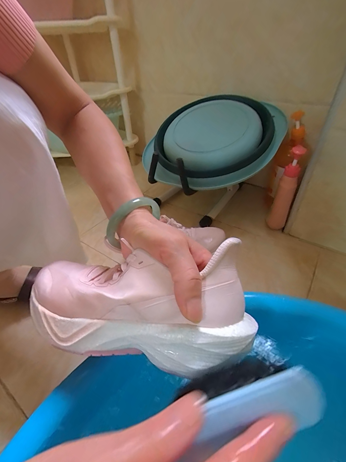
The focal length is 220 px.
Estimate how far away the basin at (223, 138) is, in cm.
63.8
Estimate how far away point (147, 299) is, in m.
0.167
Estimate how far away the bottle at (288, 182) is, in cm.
60.1
